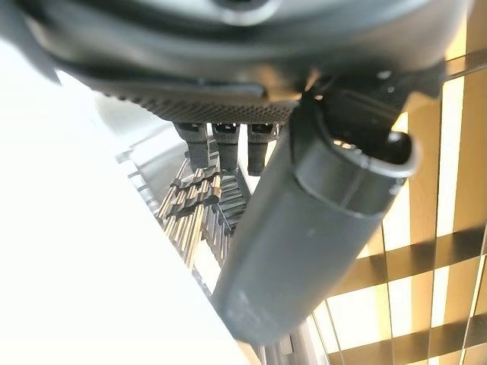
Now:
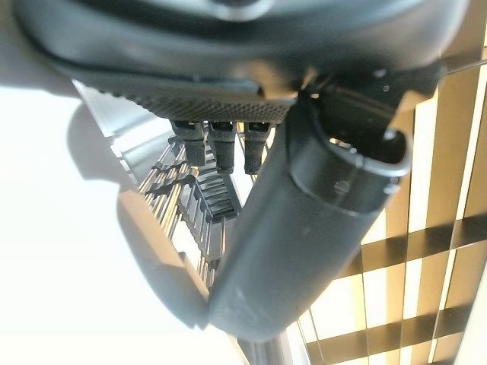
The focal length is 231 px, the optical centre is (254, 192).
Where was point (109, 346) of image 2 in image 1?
out of view
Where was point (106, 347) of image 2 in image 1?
out of view
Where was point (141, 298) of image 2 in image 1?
out of view
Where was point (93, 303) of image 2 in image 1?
out of view
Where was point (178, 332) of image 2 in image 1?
out of view
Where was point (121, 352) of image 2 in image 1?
out of view
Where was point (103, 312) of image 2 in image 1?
out of view
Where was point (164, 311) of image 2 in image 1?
out of view
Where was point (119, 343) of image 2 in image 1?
out of view
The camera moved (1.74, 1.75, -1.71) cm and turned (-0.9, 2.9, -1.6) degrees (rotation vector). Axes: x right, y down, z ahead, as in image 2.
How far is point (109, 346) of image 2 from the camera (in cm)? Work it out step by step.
In image 1: out of view, so can't triangulate
Depth ≈ 7.6 cm
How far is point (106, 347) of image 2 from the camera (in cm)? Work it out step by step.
In image 1: out of view, so can't triangulate
Depth ≈ 7.5 cm
